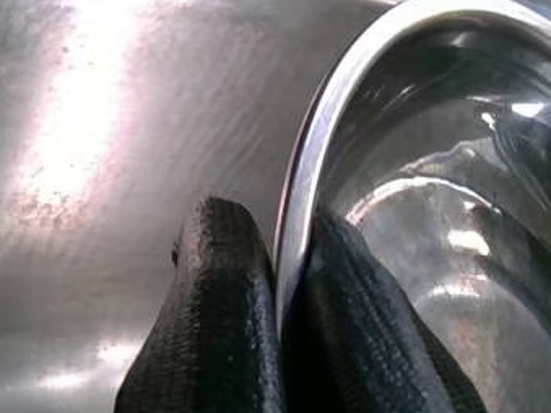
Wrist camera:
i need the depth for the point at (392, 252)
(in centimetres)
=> 14.7 cm.
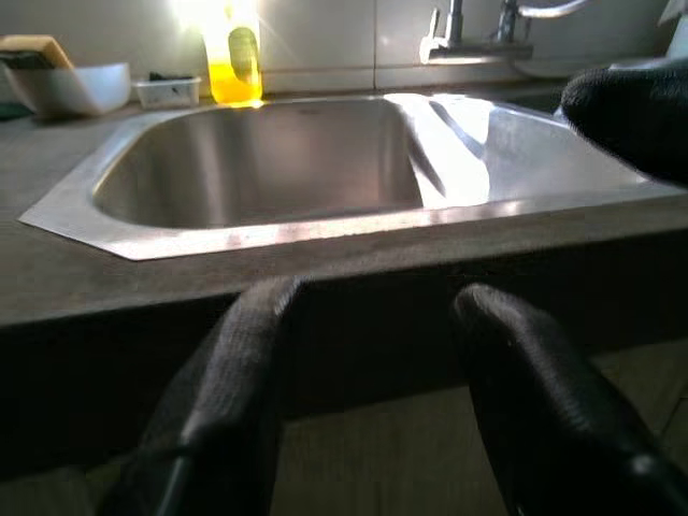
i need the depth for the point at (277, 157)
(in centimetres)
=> 63.3 cm.
